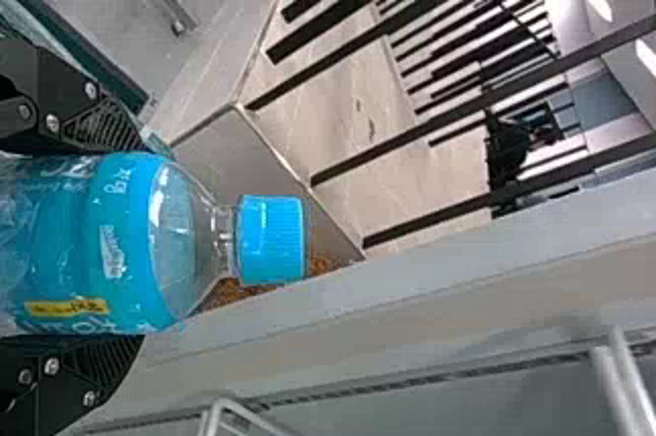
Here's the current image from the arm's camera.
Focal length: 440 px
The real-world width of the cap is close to 0.025 m.
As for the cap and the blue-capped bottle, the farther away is the cap.
